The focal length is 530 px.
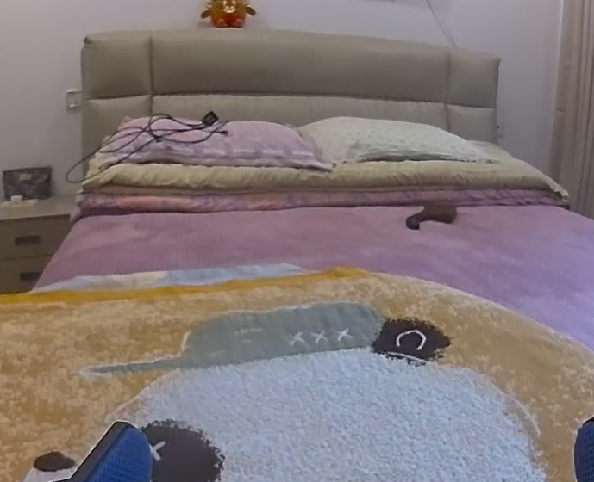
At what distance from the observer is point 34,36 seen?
2.033m

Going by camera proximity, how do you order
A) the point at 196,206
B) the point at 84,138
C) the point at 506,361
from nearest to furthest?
the point at 506,361 → the point at 196,206 → the point at 84,138

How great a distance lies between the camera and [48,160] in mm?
2190

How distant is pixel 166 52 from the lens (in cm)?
203.2

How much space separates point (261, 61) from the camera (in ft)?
6.947

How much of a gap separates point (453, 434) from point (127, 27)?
2.294 m

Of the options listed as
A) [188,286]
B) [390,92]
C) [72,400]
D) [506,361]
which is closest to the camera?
[72,400]

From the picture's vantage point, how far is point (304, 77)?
2.169 m

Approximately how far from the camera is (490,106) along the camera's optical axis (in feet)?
7.999

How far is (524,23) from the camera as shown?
250.1 cm

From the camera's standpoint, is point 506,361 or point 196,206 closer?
point 506,361

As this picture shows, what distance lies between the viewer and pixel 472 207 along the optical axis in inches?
70.54

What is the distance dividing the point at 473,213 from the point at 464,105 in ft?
3.025

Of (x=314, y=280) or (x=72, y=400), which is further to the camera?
(x=314, y=280)

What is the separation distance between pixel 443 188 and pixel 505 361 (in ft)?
5.051

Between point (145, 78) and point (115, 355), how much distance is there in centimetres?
192.4

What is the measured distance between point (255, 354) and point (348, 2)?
2.323 meters

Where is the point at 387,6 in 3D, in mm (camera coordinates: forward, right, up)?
(2347, 404, 1134)

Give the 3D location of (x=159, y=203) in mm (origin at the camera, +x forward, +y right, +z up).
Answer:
(1520, -403, 112)

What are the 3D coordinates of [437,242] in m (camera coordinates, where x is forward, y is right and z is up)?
(1.332, 0.360, -0.001)

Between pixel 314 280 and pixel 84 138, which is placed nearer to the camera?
pixel 314 280

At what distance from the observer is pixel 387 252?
1.224m

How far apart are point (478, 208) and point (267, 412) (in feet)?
5.345
